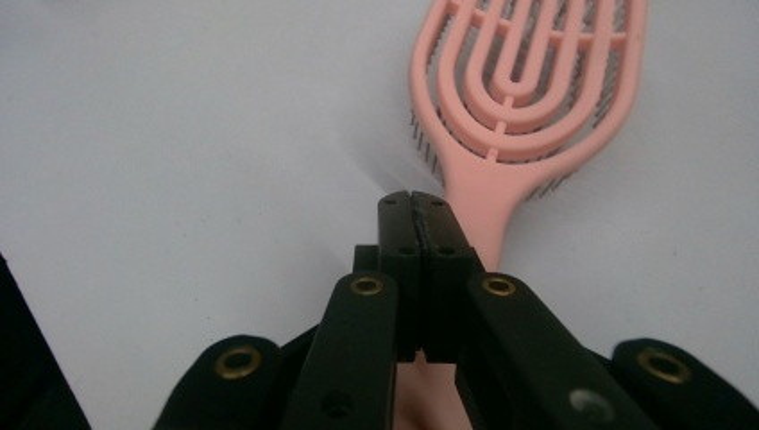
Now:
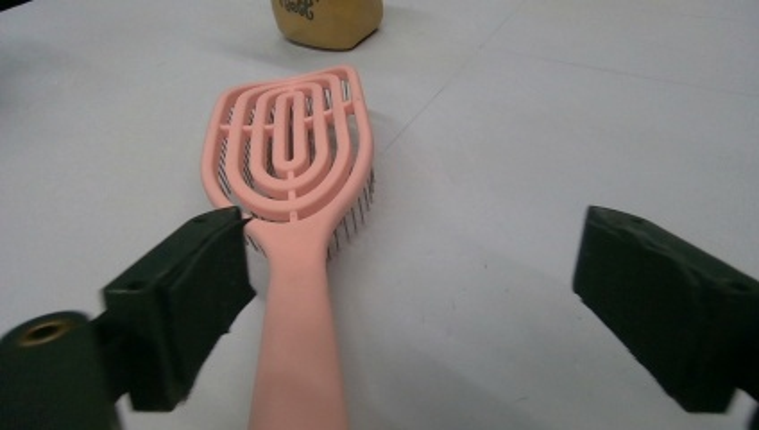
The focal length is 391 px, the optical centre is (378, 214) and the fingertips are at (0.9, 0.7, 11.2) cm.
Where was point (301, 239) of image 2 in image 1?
[491, 186]
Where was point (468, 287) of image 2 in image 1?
[652, 273]
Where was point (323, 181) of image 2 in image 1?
[546, 128]
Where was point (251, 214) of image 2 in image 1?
[447, 127]
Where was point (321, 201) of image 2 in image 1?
[533, 152]
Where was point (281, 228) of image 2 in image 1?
[473, 162]
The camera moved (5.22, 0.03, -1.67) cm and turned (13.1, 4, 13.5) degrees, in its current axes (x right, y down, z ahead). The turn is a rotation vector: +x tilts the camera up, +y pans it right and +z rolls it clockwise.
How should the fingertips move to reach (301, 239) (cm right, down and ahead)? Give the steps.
In image 1: (491, 186)
Lens distortion: small
With the camera's turn undone = (491, 186) rotated by (-13.1, -4, -13.5) degrees = (463, 253)
Disparity in x = 463 - 301 = 162 px
Pixels from centre = 463 - 378 = 85 px
Depth = (focal length × move right - pixels from centre × move ahead) / disparity = (391 × 5.22 - 85 × (-1.67)) / 162 = (2041.02 - (-141.95)) / 162 = 2182.97 / 162 = 13.5 cm
Right of the camera = (x - centre x) × depth / focal length = (301 - 378) × 13.5 / 391 = -2.7 cm
Down from the camera = (y - centre y) × depth / focal length = (239 - 214) × 13.5 / 391 = 0.9 cm
From the fingertips = (right, down, depth) - fingertips = (-2.7, 0.9, 13.5) - (0.9, 0.7, 11.2) = (-3.6, 0.2, 2.3) cm
If I closed now, would that point be between the fingertips? no
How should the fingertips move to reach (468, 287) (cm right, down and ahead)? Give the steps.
In image 1: (652, 273)
Lens distortion: small
With the camera's turn undone = (652, 273) rotated by (-13.1, -4, -13.5) degrees = (640, 299)
Disparity in x = 640 - 468 = 172 px
Pixels from centre = 640 - 378 = 262 px
Depth = (focal length × move right - pixels from centre × move ahead) / disparity = (391 × 5.22 - 262 × (-1.67)) / 172 = (2041.02 - (-437.54)) / 172 = 2478.56 / 172 = 14.4 cm
Right of the camera = (x - centre x) × depth / focal length = (468 - 378) × 14.4 / 391 = 3.3 cm
Down from the camera = (y - centre y) × depth / focal length = (287 - 214) × 14.4 / 391 = 2.7 cm
From the fingertips = (right, down, depth) - fingertips = (3.3, 2.7, 14.4) - (0.9, 0.7, 11.2) = (2.4, 2.0, 3.2) cm
If I closed now, would that point be between the fingertips? no
